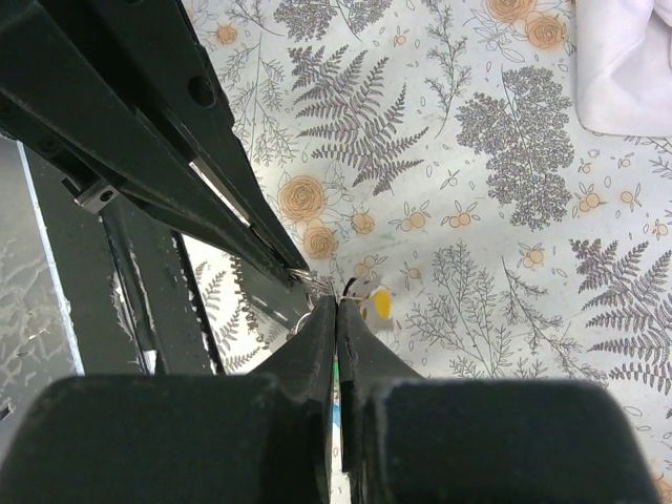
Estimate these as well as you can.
Question: Is it the case that the spot at pixel (29, 180) is closer to the camera than the spot at pixel (187, 97)? Write 1 for yes and 0 for no.
Answer: 0

Question: Is it the case that the spot at pixel (647, 399) is closer to the camera than the spot at pixel (7, 301)? Write 1 for yes and 0 for no.
Answer: 1

Question: Is it the case that the spot at pixel (80, 176) is closer to the camera than the spot at pixel (657, 139)? Write 1 for yes and 0 for no.
Answer: 1

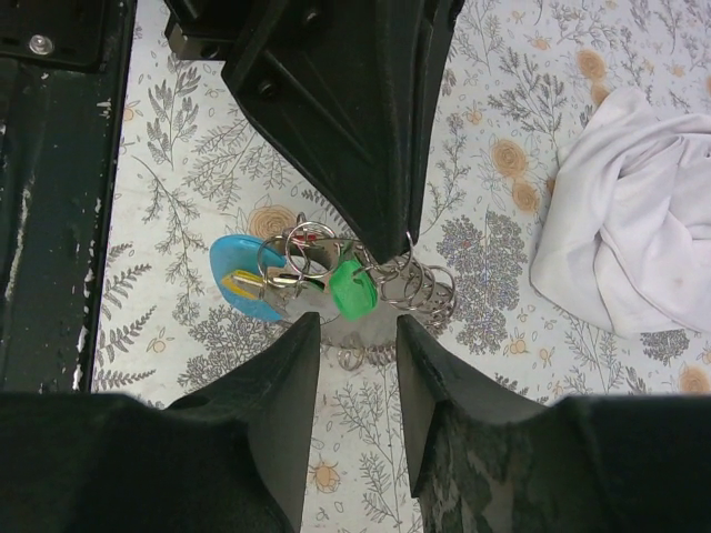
Question: Is it the case that the spot at pixel (129, 104) is closer to the camera than the spot at pixel (433, 318)? Write 1 for yes and 0 for no.
Answer: 0

Question: Is it the case that the spot at pixel (54, 54) is closer to the camera than the spot at pixel (574, 383)? Write 1 for yes and 0 for no.
Answer: 1

Question: Is it the case that the spot at pixel (316, 514) is closer to the camera than the spot at pixel (281, 298)? Write 1 for yes and 0 for no.
Answer: 0

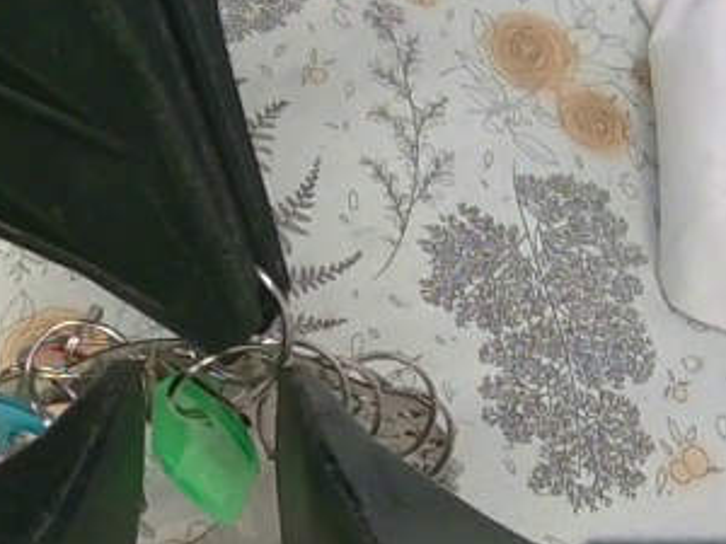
Question: Is it the case that the spot at pixel (289, 59) is closer to the camera than the spot at pixel (37, 139)? Write 1 for yes and 0 for no.
Answer: 0

